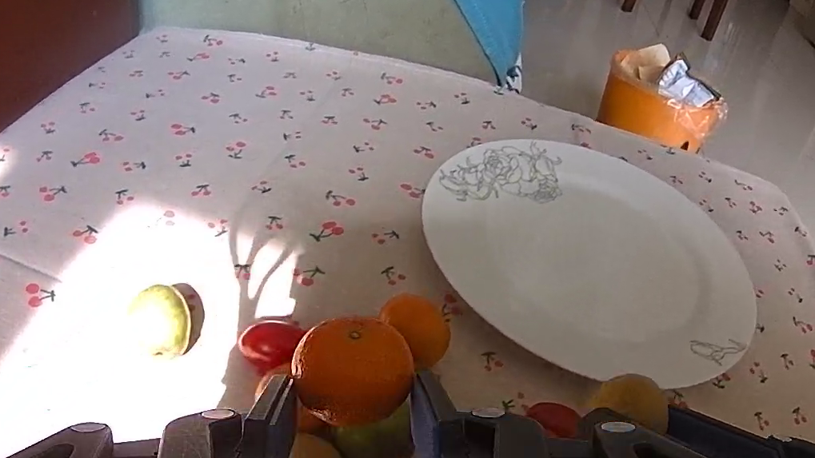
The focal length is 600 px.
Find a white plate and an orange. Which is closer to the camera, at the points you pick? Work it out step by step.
White plate: pixel (586, 259), depth ≈ 32.6 cm
Orange: pixel (350, 368), depth ≈ 14.3 cm
Comparison: 14.3 < 32.6
Closer to the camera: orange
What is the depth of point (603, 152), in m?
0.425
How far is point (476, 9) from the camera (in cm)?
42.3
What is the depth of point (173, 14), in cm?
48.4
